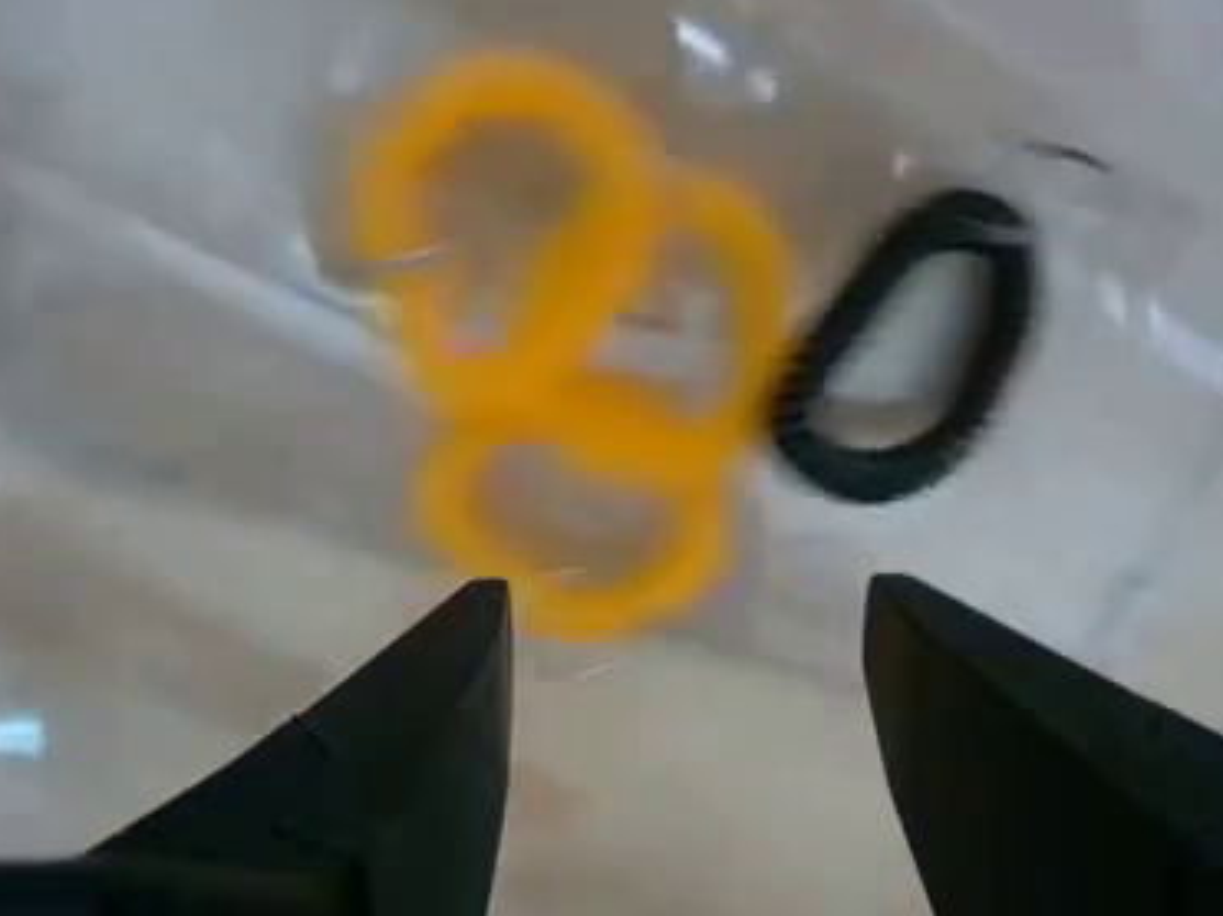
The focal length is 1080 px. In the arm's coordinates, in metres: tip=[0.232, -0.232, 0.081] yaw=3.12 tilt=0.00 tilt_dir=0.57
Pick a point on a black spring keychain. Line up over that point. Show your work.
Black spring keychain: at (960, 225)
Where the gripper would land: (667, 372)
Offset right in the image ≈ 0.051 m
Offset up in the image ≈ 0.027 m
Image right, in the arm's axes = (cos(yaw), sin(yaw)) = (cos(3.12), sin(3.12)) = (-1.000, 0.022)
Image up, in the arm's axes = (-sin(yaw), cos(yaw)) = (-0.022, -1.000)
Move = offset right × image right + offset up × image up = 0.051 × (-1.000, 0.022) + 0.027 × (-0.022, -1.000) = (-0.052, -0.026) m
Goal = tip + move = (0.232, -0.232) + (-0.052, -0.026) = (0.180, -0.258) m
Distance to move = √((-0.052)² + (-0.026)²) = 0.058 m
Lined up before the move (within 0.02 m)? 0.058 ≥ 0.02, so no
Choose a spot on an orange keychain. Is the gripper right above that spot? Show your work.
Orange keychain: at (522, 393)
Where the gripper would land: (667, 372)
Offset right in the image ≈ -0.027 m
Offset up in the image ≈ -0.004 m
Image right, in the arm's axes = (cos(yaw), sin(yaw)) = (cos(3.12), sin(3.12)) = (-1.000, 0.022)
Image up, in the arm's axes = (-sin(yaw), cos(yaw)) = (-0.022, -1.000)
Move = offset right × image right + offset up × image up = -0.027 × (-1.000, 0.022) + (-0.004) × (-0.022, -1.000) = (0.027, 0.003) m
Goal = tip + move = (0.232, -0.232) + (0.027, 0.003) = (0.259, -0.229) m
Distance to move = √(0.027² + 0.003²) = 0.027 m
Lined up (within 0.02 m)? 0.027 ≥ 0.02, so no
